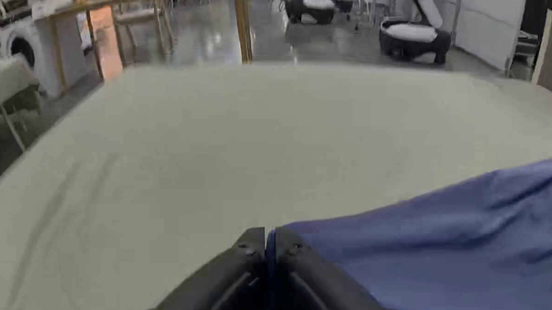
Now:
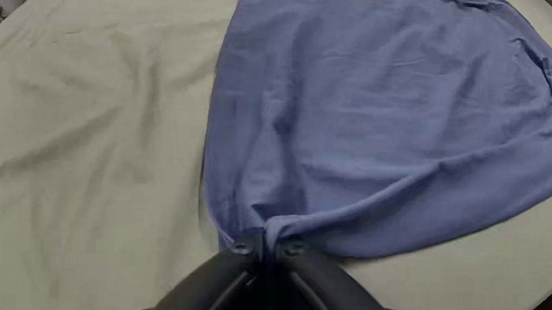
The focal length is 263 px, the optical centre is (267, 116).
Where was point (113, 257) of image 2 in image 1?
out of view
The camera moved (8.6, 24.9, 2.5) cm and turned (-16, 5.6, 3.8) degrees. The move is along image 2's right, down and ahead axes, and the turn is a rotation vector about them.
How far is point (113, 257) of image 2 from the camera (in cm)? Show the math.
Same point in image 1: out of view, so can't triangulate
Depth by eye: about 13.5 cm
